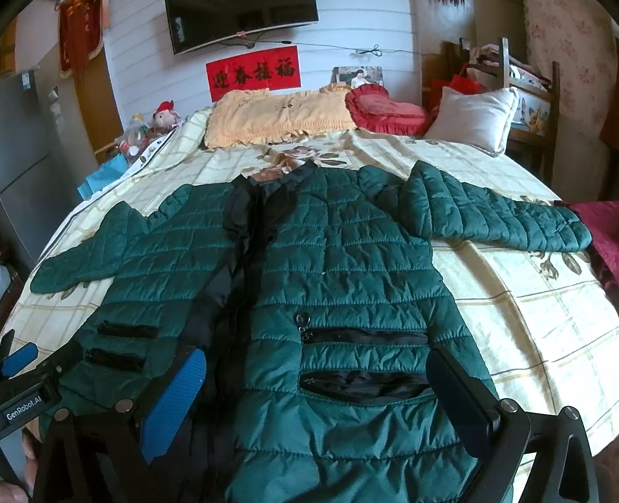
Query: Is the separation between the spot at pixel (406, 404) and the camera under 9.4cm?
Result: no
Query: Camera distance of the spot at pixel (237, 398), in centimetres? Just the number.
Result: 16.5
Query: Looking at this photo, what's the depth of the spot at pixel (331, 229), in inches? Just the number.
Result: 13.5
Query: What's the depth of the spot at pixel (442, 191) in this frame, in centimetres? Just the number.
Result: 32.5
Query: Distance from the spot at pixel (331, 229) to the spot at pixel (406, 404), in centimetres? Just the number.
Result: 23.7
